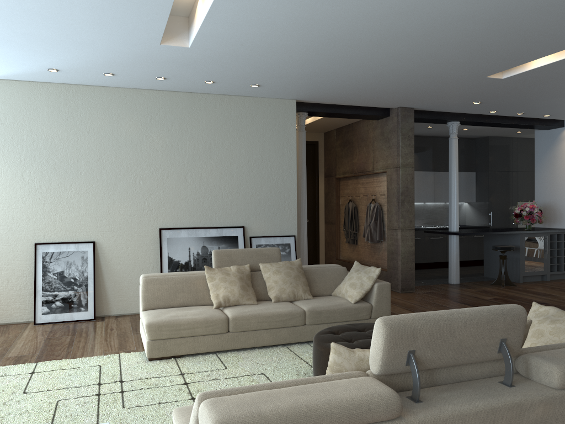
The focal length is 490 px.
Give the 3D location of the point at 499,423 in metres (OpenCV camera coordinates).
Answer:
(0.90, 0.88, 2.04)

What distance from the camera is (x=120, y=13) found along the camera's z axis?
397 centimetres

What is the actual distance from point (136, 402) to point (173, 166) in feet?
12.3

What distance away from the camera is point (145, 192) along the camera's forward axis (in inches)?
257

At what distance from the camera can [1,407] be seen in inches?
136

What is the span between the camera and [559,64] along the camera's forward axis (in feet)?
18.2

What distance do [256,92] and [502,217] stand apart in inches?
292

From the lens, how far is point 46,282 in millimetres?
6058

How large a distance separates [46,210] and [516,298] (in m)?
6.71

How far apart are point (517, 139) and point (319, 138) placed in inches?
191

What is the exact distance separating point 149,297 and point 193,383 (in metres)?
1.35

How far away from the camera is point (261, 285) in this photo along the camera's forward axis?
5380mm

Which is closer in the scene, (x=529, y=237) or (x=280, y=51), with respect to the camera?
(x=280, y=51)

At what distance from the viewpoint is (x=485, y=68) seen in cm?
566

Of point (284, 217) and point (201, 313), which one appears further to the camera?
point (284, 217)

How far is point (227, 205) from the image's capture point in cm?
692

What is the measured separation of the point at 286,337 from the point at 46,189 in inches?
142

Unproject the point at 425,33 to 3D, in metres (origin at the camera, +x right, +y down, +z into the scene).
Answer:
(1.31, -1.64, 4.50)

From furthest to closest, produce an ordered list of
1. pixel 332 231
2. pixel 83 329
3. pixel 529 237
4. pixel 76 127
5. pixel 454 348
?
pixel 332 231 > pixel 529 237 > pixel 76 127 > pixel 83 329 > pixel 454 348

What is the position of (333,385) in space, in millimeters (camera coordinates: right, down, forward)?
(206, 699, 1972)

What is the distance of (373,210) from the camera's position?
8657mm

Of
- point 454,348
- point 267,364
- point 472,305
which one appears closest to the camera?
point 454,348
